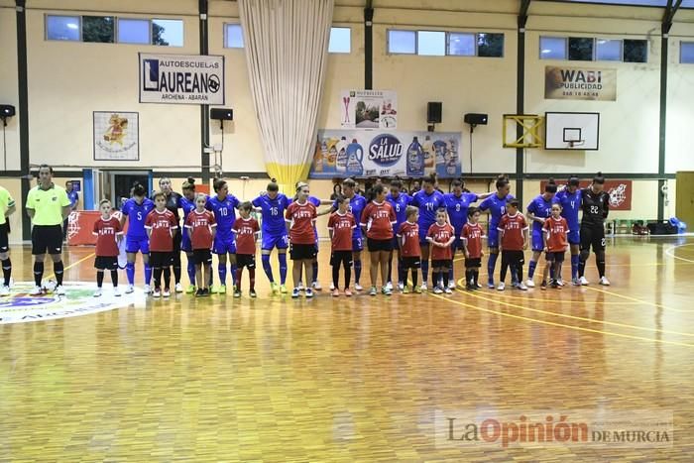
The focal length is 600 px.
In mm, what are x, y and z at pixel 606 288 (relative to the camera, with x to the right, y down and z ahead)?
(4162, 907, 9578)

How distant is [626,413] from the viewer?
3949 mm

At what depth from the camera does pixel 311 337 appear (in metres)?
6.26

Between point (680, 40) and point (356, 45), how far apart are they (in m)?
12.0

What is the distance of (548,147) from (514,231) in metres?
12.9

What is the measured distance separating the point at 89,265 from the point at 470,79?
1367cm

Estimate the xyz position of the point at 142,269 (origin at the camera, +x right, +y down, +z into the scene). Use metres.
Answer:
(-4.22, 0.78, 12.29)

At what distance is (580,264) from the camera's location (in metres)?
9.91

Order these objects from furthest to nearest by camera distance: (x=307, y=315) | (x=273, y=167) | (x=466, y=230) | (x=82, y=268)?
1. (x=273, y=167)
2. (x=82, y=268)
3. (x=466, y=230)
4. (x=307, y=315)

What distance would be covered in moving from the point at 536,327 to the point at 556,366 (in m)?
1.60

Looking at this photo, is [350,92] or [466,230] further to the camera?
[350,92]

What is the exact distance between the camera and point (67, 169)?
18.6 m

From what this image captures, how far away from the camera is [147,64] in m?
18.7

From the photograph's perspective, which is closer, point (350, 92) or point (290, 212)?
point (290, 212)

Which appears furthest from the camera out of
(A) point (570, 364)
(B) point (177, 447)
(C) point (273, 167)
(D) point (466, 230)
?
(C) point (273, 167)

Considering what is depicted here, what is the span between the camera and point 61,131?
1853cm

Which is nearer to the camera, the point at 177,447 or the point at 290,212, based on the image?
the point at 177,447

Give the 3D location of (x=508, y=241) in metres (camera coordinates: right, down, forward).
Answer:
(2.48, 0.15, 9.18)

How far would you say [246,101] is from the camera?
63.3 ft

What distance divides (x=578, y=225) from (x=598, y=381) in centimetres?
557

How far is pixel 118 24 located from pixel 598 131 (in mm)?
16509

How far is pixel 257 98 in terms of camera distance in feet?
62.2

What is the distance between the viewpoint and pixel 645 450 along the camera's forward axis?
3402 mm
